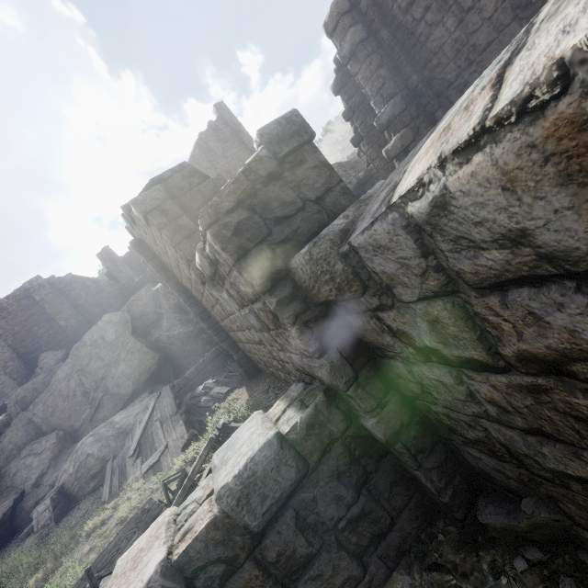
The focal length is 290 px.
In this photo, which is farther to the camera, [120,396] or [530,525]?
[120,396]

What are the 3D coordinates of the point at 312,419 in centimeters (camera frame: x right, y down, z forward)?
(17, 112, 263)

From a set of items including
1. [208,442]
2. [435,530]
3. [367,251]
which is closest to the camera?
[367,251]

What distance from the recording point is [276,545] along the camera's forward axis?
2.38 m

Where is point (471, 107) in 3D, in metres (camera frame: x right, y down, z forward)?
(0.57, -0.60, 0.95)

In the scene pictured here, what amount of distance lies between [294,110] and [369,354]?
220 cm

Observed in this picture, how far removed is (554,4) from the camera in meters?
0.83

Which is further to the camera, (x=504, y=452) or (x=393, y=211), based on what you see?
(x=504, y=452)

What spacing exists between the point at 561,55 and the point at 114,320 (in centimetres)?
2418

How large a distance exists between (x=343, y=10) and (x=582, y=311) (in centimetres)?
1177

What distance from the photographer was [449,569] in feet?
7.96

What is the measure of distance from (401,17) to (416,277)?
11.3m

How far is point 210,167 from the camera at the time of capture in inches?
1232

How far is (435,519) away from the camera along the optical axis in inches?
109

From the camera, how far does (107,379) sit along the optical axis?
62.4 ft

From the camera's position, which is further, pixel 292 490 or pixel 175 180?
pixel 175 180

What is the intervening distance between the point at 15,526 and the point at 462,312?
913 inches

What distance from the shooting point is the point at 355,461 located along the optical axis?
2.70m

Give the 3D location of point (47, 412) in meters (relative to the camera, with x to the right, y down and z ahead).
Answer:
(-15.78, 7.55, 18.81)

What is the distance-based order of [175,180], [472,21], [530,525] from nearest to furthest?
[530,525], [175,180], [472,21]

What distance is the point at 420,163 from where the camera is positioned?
44.8 inches

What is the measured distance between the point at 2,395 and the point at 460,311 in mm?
48147

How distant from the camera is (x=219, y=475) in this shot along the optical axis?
2500mm
